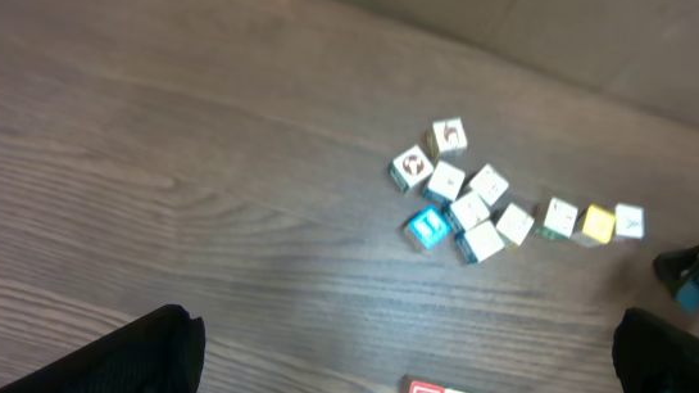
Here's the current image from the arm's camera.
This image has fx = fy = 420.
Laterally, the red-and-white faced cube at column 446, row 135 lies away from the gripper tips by 51 millimetres right.
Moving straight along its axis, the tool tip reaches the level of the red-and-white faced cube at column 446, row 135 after 325 millimetres.
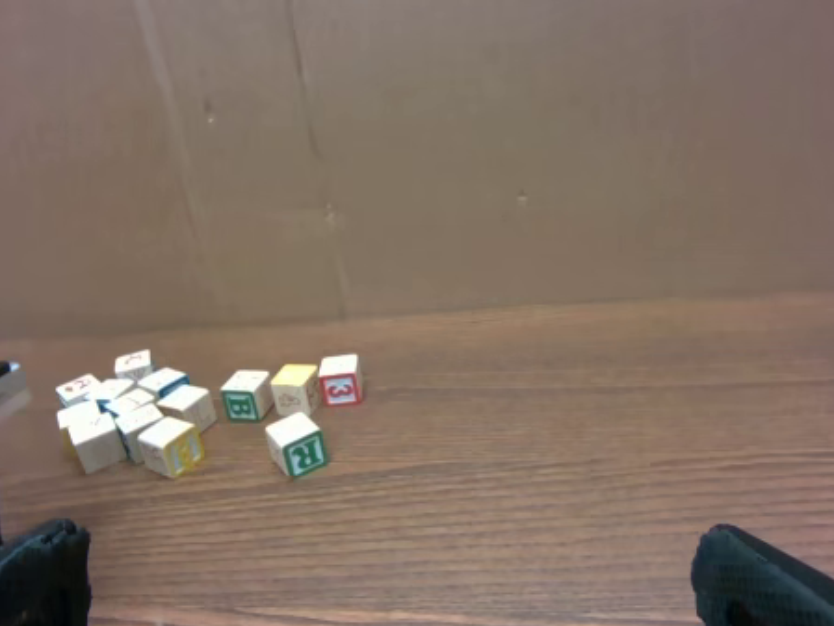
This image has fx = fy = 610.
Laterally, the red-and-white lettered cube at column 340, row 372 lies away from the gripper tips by 55 millimetres left.
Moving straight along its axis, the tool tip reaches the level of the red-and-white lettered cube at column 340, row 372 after 354 millimetres.
